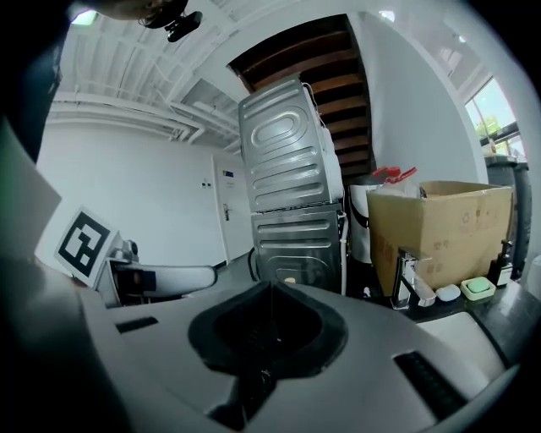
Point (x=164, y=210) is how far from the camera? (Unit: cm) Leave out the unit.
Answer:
144.6
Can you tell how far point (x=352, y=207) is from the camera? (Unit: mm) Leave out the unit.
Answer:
1166
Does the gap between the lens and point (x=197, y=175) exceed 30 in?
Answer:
yes
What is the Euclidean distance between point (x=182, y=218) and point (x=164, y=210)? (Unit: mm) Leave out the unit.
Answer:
283
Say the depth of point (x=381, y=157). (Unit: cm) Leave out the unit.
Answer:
141.6
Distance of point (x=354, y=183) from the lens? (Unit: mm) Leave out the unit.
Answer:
1095
